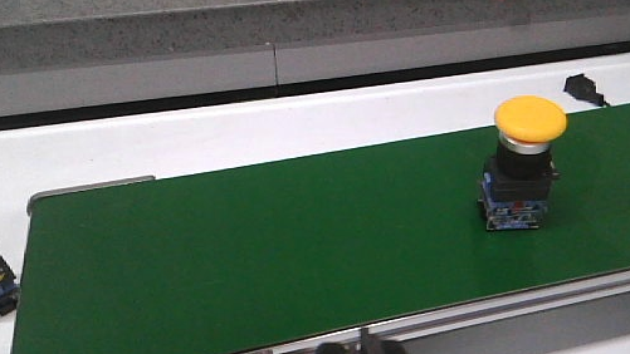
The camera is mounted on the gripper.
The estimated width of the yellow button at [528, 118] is 3.6 cm.
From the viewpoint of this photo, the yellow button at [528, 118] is 32.5 cm away.
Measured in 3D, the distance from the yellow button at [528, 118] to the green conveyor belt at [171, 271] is 21.4 cm.
